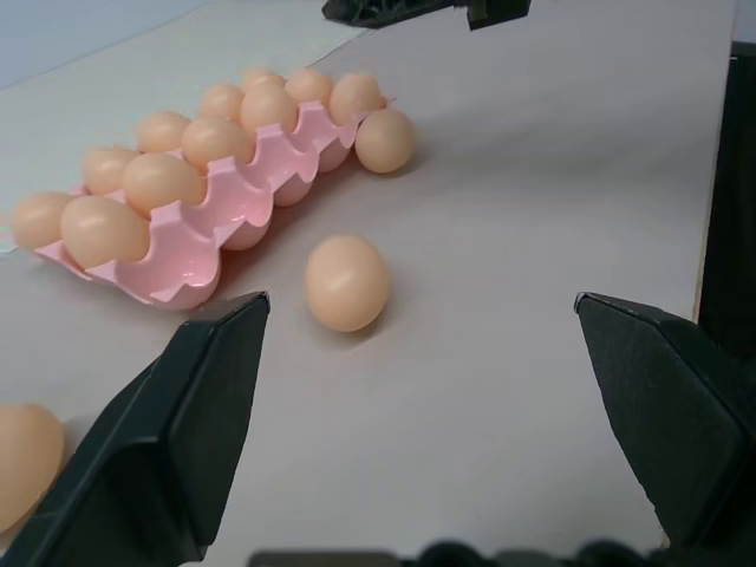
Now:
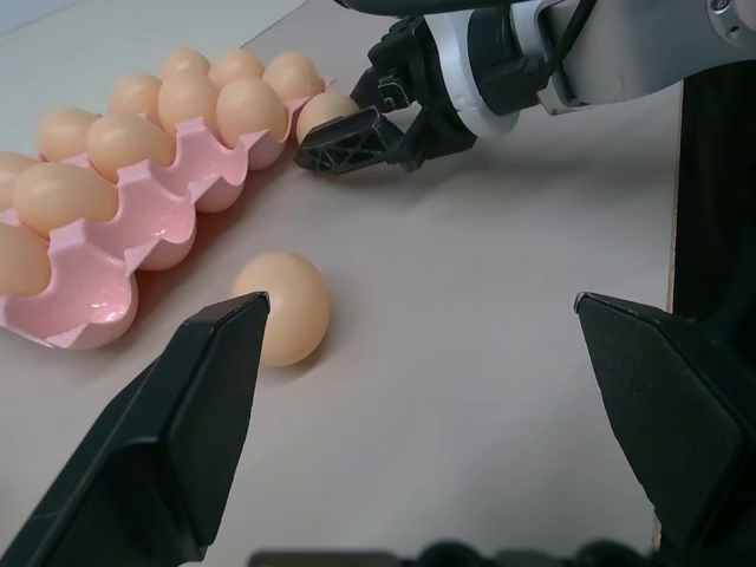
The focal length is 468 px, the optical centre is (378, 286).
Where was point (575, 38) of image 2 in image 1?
moved
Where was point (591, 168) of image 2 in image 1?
[628, 185]
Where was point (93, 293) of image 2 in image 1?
[184, 263]
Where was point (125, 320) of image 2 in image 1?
[211, 286]
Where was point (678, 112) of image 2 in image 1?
[715, 140]
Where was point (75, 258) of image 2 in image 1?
[170, 233]
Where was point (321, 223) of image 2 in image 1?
[379, 220]
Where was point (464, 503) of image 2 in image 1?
[497, 453]
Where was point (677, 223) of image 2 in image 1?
[706, 237]
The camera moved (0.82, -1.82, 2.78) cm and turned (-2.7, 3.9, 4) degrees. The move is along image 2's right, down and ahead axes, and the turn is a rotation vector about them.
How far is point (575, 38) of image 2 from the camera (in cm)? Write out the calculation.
Match in image 1: it moved, so can't triangulate
Depth by eye ≈ 18.0 cm
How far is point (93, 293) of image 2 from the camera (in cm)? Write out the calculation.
Match in image 1: (184, 263)
Lens distortion: small
Corrected for the turn = (184, 263) rotated by (2.7, -3.9, -4) degrees = (143, 255)
Disparity in x = 143 − 93 = 50 px
Pixels from centre = 143 − 378 = -235 px
Depth = (focal length × move right − pixels from centre × move ahead) / disparity = (468 × 0.82 − (-235) × 2.78) / 50 = (383.76 − (-653.3)) / 50 = 1037.06 / 50 = 20.7 cm
